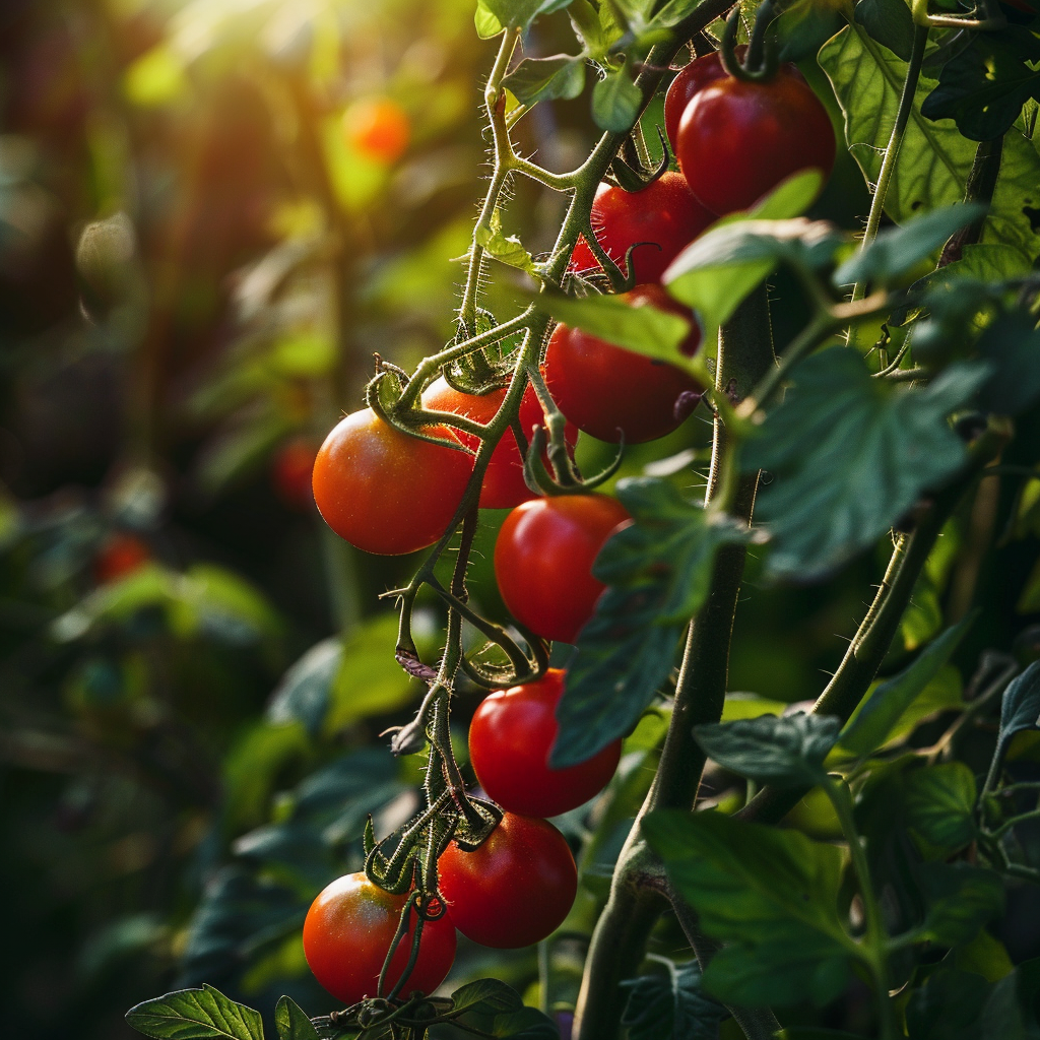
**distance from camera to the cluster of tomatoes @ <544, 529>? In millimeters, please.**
Depth: 312 millimeters.

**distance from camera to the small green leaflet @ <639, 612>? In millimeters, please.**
Depth: 273 millimeters.

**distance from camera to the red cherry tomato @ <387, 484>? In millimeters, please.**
Depth: 327 millimeters.

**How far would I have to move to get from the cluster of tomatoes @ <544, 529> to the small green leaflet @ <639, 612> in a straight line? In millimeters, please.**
44 millimeters

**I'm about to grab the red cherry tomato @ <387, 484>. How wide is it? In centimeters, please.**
Maybe 3.1 centimeters.

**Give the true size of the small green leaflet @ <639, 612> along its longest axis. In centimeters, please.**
4.9 centimeters end to end.

